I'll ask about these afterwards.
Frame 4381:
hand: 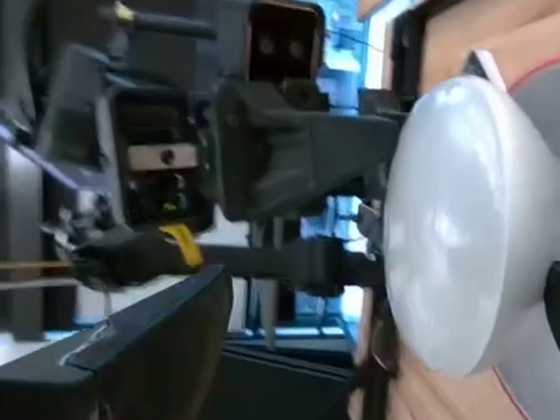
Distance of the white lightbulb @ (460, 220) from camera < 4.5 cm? no
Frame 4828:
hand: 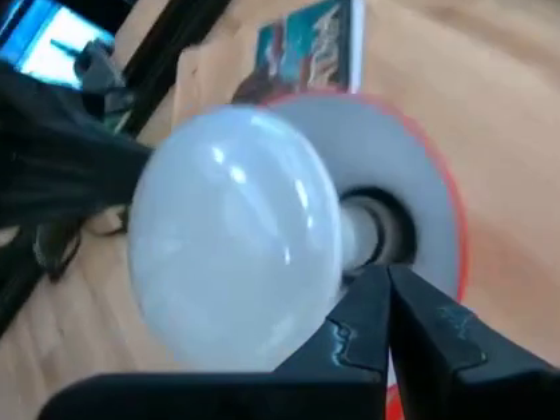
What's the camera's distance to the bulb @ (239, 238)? 13.5 cm
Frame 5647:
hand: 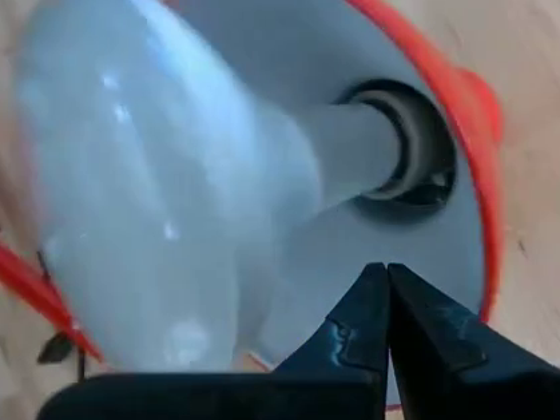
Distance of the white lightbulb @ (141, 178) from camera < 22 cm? yes
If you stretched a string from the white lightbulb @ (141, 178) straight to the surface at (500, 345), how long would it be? 7.6 cm
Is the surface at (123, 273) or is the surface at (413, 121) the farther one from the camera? the surface at (413, 121)
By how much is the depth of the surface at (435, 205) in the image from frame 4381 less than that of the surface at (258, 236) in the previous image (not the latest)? 2.3 cm
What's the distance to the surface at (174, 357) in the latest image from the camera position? 10.1 cm
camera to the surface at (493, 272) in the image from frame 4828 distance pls 23.9 cm
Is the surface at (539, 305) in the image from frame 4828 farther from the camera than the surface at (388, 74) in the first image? no
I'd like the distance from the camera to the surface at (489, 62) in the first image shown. 39.7 cm
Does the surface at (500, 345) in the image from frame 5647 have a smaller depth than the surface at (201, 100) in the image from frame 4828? yes
